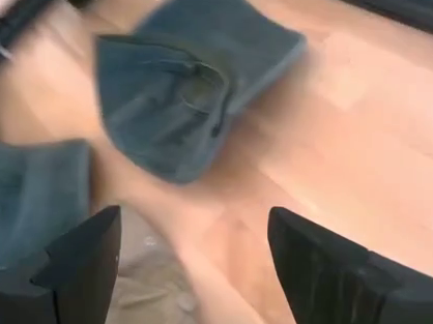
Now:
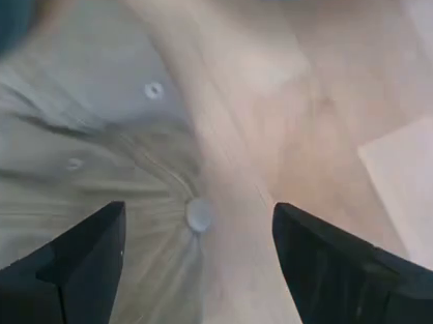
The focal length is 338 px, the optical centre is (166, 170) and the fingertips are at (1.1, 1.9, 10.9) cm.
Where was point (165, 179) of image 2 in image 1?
[167, 288]
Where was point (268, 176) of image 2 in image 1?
[224, 272]
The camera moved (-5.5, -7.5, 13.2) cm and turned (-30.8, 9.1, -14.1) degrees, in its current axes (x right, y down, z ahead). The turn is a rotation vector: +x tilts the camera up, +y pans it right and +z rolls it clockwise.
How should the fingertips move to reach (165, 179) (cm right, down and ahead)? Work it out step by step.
Same point in image 1: (167, 288)
Lens distortion: small
Without the rotation = (167, 288) rotated by (30.8, -9.1, 14.1) degrees = (107, 93)
Disparity in y = 93 − 179 = -86 px
Pixels from centre = 93 − 170 = -77 px
Depth = (focal length × move down − pixels from centre × move ahead) ÷ disparity = (338 × (-7.5) − (-77) × 13.2) ÷ (-86) = (-2535 − (-1016.4)) ÷ (-86) = -1518.6 ÷ (-86) = 17.7 cm
Right of the camera = (x − centre x) × depth ÷ focal length = (165 − 166) × 17.7 ÷ 338 = -0.1 cm
Down from the camera = (y − centre y) × depth ÷ focal length = (179 − 170) × 17.7 ÷ 338 = 0.5 cm
From the fingertips = (right, down, depth) − fingertips = (-0.1, 0.5, 17.7) − (1.1, 1.9, 10.9) = (-1.2, -1.4, 6.8) cm
Between the fingers? no
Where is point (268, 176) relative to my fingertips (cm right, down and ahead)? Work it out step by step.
Same point in image 1: (224, 272)
Lens distortion: small
Without the rotation = (224, 272) rotated by (30.8, -9.1, 14.1) degrees = (165, 91)
Disparity in x = 165 − 268 = -103 px
Pixels from centre = 165 − 166 = -1 px
Depth = (focal length × move right − pixels from centre × move ahead) ÷ disparity = (338 × (-5.5) − (-1) × 13.2) ÷ (-103) = (-1859 − (-13.2)) ÷ (-103) = -1845.8 ÷ (-103) = 17.9 cm
Right of the camera = (x − centre x) × depth ÷ focal length = (268 − 166) × 17.9 ÷ 338 = 5.4 cm
Down from the camera = (y − centre y) × depth ÷ focal length = (176 − 170) × 17.9 ÷ 338 = 0.3 cm
From the fingertips = (right, down, depth) − fingertips = (5.4, 0.3, 17.9) − (1.1, 1.9, 10.9) = (4.3, -1.6, 7.0) cm
Between the fingers? no
